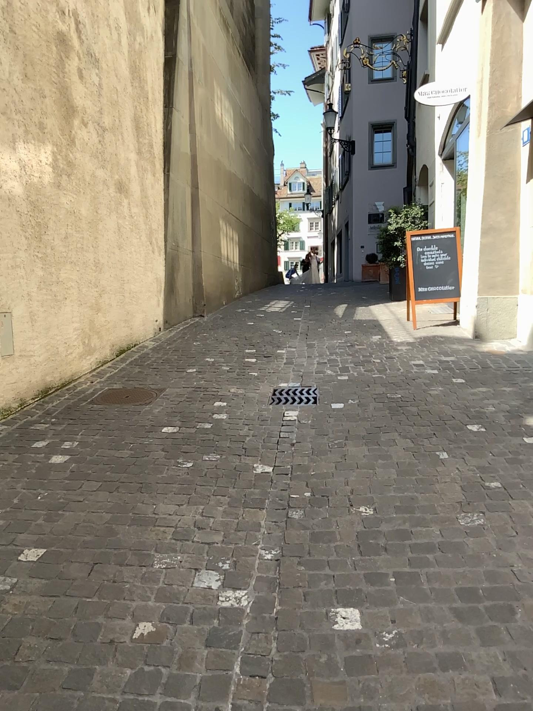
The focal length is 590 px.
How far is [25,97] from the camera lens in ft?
14.4

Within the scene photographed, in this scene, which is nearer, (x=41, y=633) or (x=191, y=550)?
(x=41, y=633)

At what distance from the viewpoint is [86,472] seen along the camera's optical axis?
3.19 m

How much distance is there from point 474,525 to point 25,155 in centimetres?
385

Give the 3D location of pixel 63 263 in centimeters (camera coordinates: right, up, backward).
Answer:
(-167, 73, -485)

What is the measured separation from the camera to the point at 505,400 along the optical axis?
4.19 m

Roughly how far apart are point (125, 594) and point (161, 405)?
7.66ft

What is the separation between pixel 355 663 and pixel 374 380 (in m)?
3.25

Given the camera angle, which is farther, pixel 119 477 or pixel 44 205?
pixel 44 205

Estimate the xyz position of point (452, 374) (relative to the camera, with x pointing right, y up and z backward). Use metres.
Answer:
(1.53, -0.18, -4.91)

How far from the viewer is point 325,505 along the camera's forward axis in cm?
281

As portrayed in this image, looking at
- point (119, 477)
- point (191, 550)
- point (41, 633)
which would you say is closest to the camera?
point (41, 633)

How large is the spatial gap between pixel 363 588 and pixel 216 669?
2.06ft

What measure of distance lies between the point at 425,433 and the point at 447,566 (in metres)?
1.46

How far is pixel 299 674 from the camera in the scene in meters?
1.77

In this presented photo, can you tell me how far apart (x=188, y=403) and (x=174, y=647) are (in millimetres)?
2663

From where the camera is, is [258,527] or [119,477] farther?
[119,477]

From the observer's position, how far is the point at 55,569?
90.5 inches

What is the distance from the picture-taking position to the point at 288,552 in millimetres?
2422

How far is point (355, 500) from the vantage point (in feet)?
9.33

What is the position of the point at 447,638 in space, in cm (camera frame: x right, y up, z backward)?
(57, -91, -188)

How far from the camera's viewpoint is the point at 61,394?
469cm

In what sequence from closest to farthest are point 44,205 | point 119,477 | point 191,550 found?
point 191,550
point 119,477
point 44,205
